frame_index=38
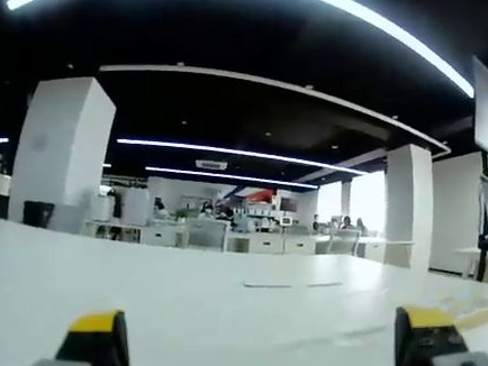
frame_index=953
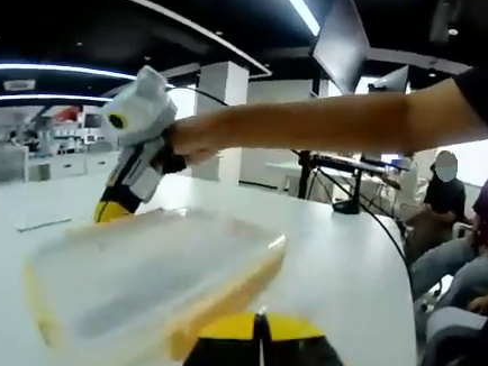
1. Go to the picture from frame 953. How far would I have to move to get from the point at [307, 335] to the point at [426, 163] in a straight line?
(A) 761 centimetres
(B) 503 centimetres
B
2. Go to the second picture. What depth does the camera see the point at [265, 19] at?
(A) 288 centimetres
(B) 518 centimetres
A
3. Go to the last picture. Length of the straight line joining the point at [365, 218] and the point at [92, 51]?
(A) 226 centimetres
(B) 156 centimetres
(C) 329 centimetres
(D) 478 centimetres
D
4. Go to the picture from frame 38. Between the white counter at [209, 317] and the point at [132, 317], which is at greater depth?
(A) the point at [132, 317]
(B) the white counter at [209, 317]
B
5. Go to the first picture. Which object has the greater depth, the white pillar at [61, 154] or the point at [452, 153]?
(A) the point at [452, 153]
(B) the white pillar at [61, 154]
A
